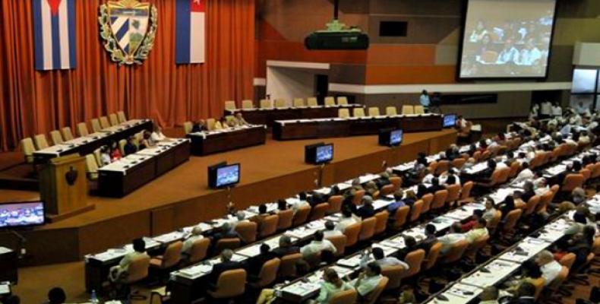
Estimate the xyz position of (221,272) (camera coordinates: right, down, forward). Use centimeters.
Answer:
(-101, 155, 859)

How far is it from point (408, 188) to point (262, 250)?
5.93 m

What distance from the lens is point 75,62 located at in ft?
56.6

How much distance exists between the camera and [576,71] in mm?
29125

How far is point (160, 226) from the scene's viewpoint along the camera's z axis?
476 inches

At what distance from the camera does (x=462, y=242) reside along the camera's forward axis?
9.85 metres

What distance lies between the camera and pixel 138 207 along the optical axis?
464 inches

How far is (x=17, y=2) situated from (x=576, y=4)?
21.9 meters

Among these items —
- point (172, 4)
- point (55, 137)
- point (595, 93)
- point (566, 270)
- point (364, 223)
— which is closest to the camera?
point (566, 270)

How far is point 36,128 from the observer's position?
16.3 m

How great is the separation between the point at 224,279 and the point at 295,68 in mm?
18091

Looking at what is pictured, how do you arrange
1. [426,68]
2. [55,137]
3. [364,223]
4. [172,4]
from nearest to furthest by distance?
1. [364,223]
2. [55,137]
3. [172,4]
4. [426,68]

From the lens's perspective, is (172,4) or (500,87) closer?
(172,4)

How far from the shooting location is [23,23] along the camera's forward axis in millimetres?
15750

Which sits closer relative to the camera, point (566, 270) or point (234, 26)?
point (566, 270)

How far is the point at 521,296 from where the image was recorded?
7.84 meters

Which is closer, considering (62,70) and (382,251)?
(382,251)

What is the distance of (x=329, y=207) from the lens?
12492 mm

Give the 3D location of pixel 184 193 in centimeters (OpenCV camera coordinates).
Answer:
(-223, 80, 1294)

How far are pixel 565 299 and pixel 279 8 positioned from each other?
678 inches

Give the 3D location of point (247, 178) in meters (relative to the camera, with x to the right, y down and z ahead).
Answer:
(-1.11, 0.57, 14.20)

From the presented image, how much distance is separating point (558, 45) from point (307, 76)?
10547mm

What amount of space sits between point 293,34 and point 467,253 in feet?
51.5
